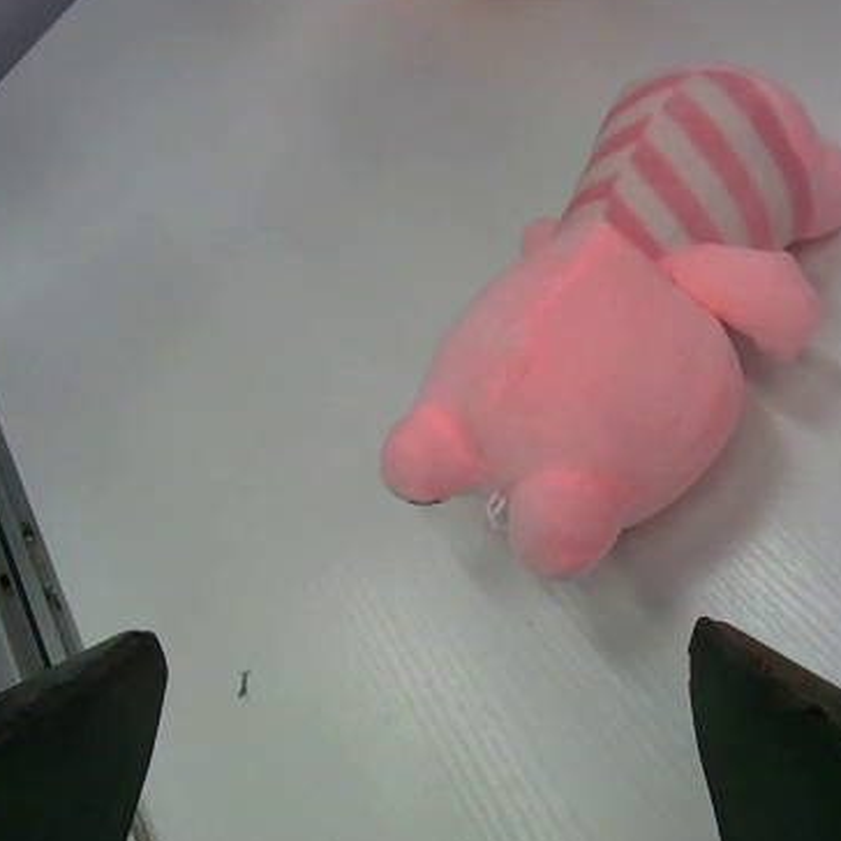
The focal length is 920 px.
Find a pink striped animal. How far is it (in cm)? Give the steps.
Position in the image: (581, 396)
Endpoints: (506, 502), (797, 103)
Apparent size = √((797 − 506)² + (502 − 103)²) = 494 px
True size ≈ 16.8 cm
Distance from the camera = focal length × true size ÷ apparent size = 920 × 16.8 ÷ 494 = 31.3 cm
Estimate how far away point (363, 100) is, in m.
0.498
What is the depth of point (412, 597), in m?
0.382
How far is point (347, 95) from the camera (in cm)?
50.6
